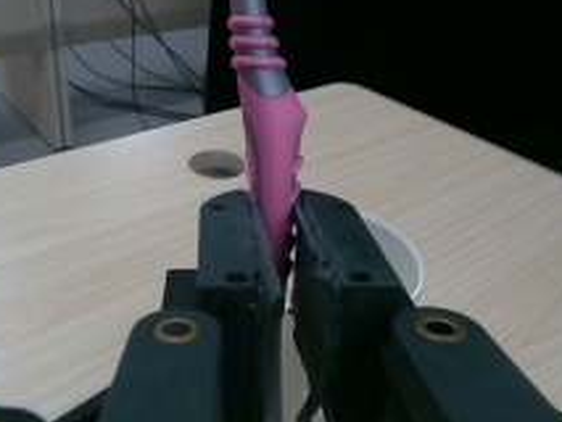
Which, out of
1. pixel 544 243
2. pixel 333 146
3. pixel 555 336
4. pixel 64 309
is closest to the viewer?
pixel 64 309

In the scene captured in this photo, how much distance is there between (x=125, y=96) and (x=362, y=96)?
59.03 inches

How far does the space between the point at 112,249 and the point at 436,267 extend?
0.723 ft

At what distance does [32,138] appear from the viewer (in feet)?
6.134

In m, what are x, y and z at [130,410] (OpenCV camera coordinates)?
(-0.015, 0.020, 0.057)

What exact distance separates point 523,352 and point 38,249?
0.304 m

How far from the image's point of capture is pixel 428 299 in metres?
0.373

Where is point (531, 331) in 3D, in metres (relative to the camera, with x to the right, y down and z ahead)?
(0.150, 0.072, 0.363)

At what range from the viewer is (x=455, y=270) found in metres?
0.405

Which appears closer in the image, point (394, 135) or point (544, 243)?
point (544, 243)

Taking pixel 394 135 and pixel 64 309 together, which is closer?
pixel 64 309

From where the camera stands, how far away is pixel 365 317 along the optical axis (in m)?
0.077

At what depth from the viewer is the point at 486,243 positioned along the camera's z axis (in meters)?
0.436

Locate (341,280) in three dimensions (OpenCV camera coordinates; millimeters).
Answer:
(8, 9, 76)

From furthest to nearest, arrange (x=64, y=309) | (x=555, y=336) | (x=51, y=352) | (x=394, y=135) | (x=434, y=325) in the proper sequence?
1. (x=394, y=135)
2. (x=555, y=336)
3. (x=64, y=309)
4. (x=51, y=352)
5. (x=434, y=325)

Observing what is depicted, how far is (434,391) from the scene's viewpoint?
6.2 cm

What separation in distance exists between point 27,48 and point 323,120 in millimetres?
1314

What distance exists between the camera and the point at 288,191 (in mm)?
98

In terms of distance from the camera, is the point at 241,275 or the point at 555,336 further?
the point at 555,336

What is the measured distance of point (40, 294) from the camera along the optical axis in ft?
1.084

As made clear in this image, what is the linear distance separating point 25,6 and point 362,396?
170.8 cm

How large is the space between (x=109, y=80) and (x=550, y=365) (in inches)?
73.99

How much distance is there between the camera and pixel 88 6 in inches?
64.42
